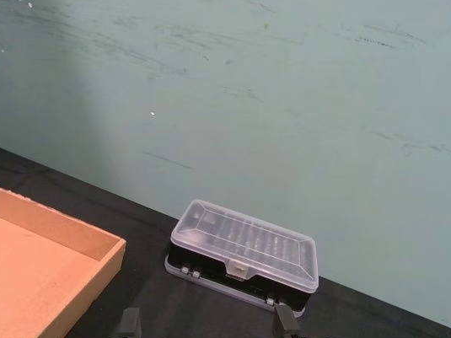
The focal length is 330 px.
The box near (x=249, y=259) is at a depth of 33.6 cm.
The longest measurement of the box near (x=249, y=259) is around 15.3 cm.
